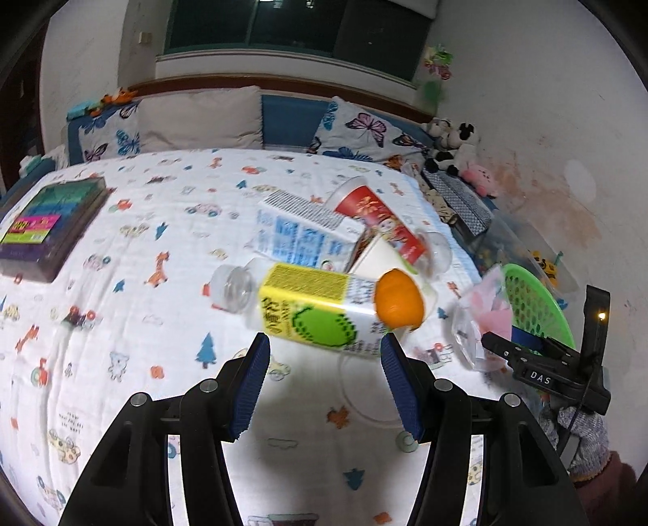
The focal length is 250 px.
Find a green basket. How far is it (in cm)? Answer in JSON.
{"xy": [534, 296], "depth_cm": 39.9}
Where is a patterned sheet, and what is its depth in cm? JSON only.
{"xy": [311, 461], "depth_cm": 14.8}
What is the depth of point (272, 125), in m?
1.038
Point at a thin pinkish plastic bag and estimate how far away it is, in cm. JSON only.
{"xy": [484, 309], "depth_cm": 22.8}
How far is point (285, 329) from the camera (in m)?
0.193
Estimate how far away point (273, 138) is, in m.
1.078
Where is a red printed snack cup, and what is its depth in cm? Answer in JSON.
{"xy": [354, 200], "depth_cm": 26.5}
